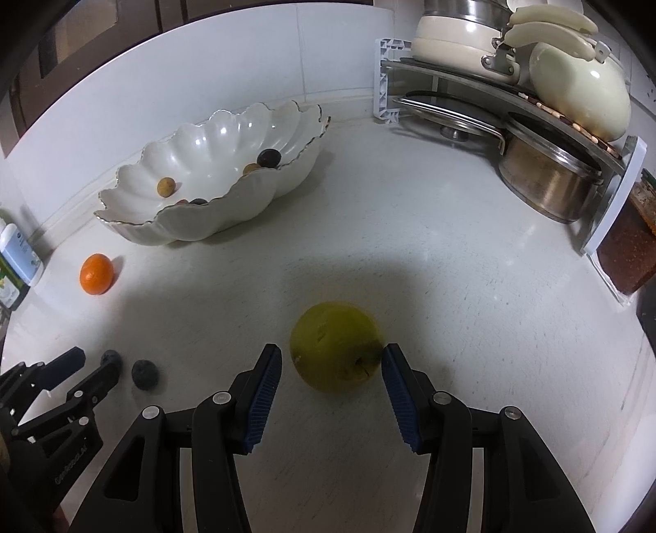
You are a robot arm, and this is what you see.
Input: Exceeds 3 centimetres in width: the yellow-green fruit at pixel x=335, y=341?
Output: yes
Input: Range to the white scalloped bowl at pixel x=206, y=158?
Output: roughly 30.9 centimetres
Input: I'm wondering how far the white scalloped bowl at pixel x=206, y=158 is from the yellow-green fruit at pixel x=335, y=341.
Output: roughly 34.4 centimetres
